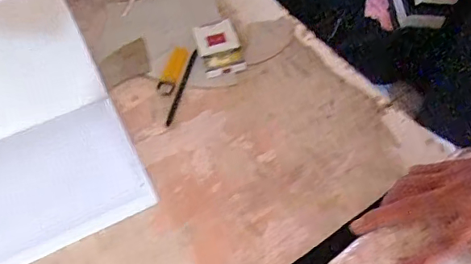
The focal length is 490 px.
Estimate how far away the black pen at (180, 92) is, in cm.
68.2
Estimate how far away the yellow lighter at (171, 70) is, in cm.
69.8
